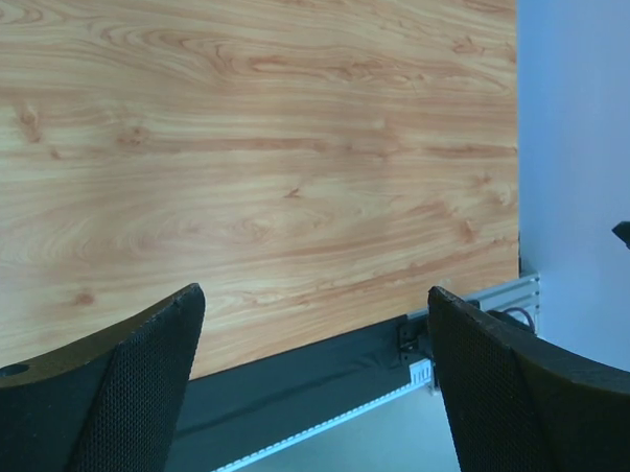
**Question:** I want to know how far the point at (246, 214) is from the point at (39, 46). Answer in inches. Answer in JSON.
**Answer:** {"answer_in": 10.0}

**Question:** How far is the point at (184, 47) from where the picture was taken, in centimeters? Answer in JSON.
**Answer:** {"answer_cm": 44.1}

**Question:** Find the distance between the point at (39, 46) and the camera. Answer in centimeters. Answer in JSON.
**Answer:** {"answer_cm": 37.2}

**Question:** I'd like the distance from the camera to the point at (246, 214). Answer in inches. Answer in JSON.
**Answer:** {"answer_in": 19.4}

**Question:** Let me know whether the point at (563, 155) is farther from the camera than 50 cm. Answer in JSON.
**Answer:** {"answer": true}

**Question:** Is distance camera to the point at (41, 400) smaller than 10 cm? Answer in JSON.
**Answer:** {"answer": true}

